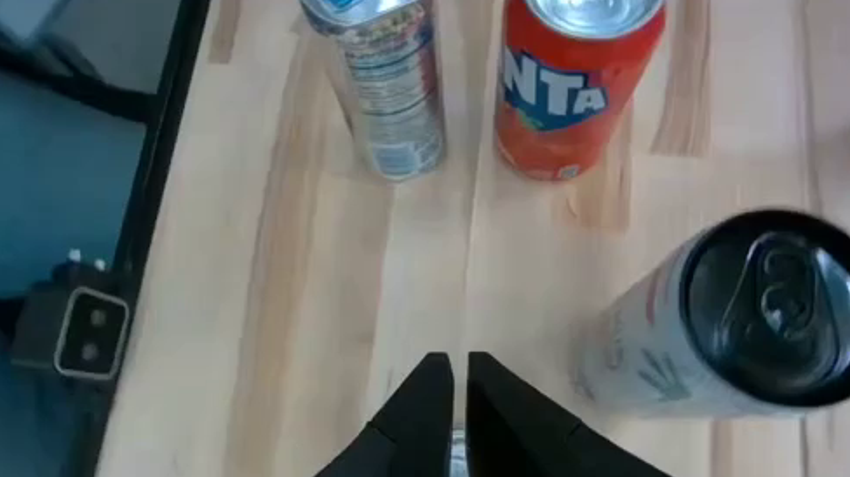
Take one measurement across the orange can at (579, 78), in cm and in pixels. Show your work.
Actual size ~ 5.8 cm
Opposite edges: (500, 78), (640, 78)
Size in the image = 640 - 500 = 140 px
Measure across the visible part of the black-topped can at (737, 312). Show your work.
Actual size ~ 5.4 cm
Opposite edges: (737, 216), (737, 415)
Size in the image = 415 - 216 = 199 px
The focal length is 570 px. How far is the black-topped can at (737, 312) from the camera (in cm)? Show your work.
Distance = focal length * actual size / size in the image = 570 * 5.4 / 199 = 15.5 cm
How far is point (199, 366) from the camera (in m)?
0.313
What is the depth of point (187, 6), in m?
0.371
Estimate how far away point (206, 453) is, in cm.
30.2
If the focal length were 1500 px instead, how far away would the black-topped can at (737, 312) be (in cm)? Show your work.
Distance = focal length * actual size / size in the image = 1500 * 5.4 / 199 = 40.7 cm
